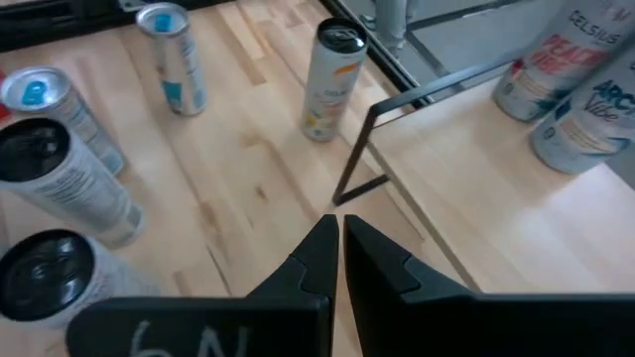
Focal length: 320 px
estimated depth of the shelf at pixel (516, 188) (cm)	27.6
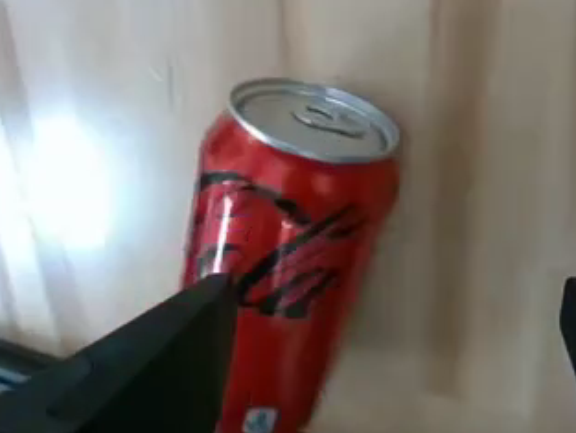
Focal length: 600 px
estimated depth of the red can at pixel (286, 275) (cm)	16.5
